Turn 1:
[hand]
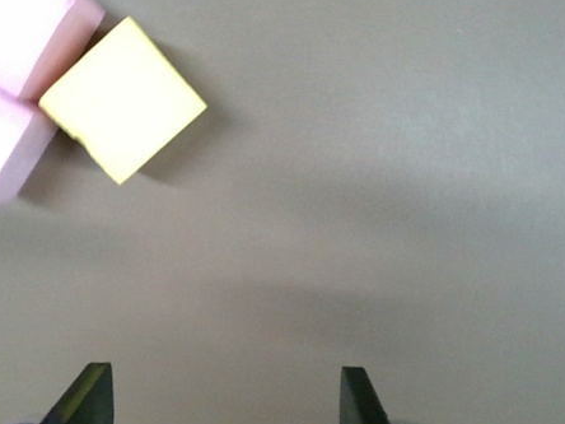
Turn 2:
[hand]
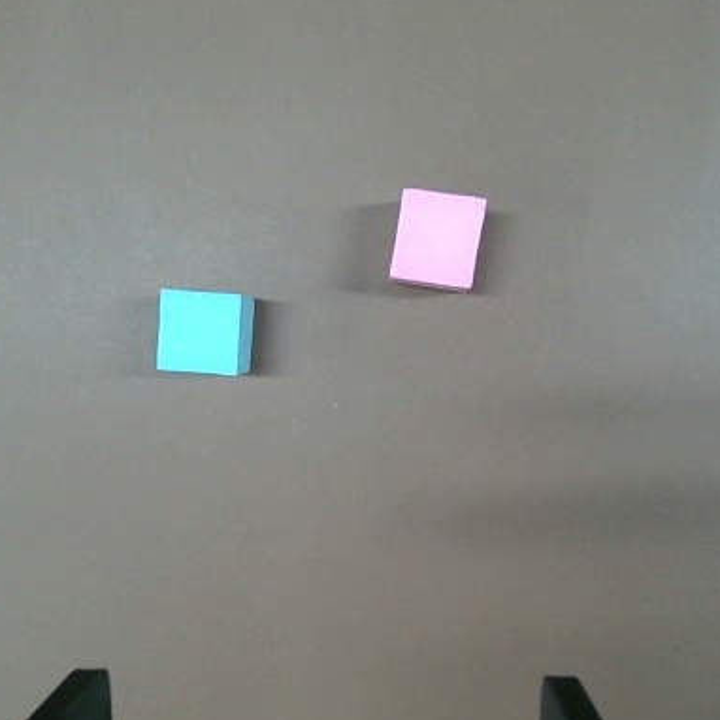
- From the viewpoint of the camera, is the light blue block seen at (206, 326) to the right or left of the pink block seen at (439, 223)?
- Left
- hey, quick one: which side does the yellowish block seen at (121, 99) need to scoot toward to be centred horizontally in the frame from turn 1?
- Right
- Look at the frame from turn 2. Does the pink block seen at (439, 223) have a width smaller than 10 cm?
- Yep
